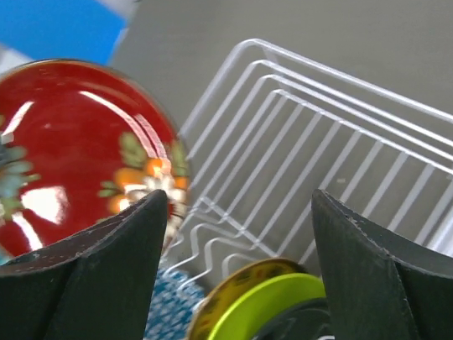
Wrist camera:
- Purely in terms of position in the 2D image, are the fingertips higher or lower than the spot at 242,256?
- Higher
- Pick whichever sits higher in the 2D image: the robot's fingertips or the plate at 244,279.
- The robot's fingertips
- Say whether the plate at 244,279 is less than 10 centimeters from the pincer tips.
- No
